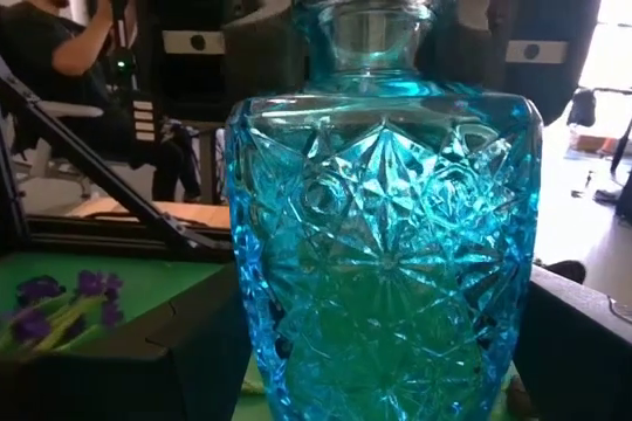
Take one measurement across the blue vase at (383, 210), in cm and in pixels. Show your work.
Real size ≈ 6.0 cm
Edges: (231, 210), (536, 210)
Size in pixels = 536 - 231 = 305 px
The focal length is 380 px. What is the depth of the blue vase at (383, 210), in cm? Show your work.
Depth = focal length · real size / size in pixels = 380 · 6.0 / 305 = 7.5 cm
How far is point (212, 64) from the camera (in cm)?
16.3
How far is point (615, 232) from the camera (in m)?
2.817
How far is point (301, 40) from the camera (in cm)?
9.0
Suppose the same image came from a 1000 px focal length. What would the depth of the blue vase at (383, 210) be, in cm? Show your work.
Depth = focal length · real size / size in pixels = 1000 · 6.0 / 305 = 19.7 cm
